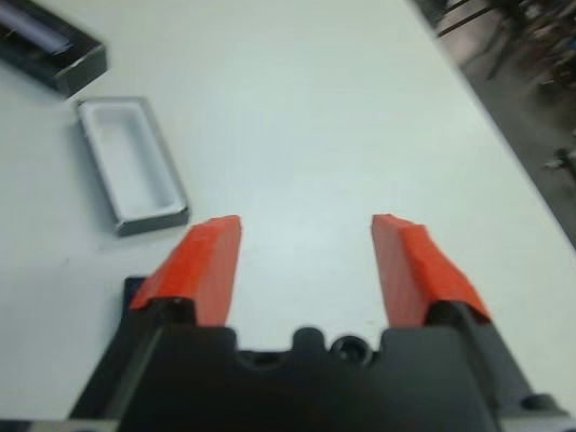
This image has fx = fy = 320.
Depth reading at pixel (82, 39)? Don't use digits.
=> Twenty-six centimetres
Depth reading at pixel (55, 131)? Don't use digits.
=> Twenty-four centimetres
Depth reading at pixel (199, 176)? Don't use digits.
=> Twenty-seven centimetres
